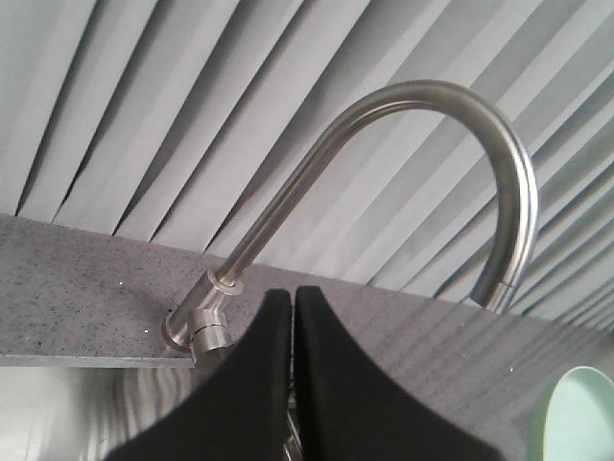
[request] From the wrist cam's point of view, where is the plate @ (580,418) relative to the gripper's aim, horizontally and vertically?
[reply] Right: 271 mm, down: 270 mm.
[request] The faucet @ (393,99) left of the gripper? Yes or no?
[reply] No.
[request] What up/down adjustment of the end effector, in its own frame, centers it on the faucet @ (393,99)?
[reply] Up: 19 mm.
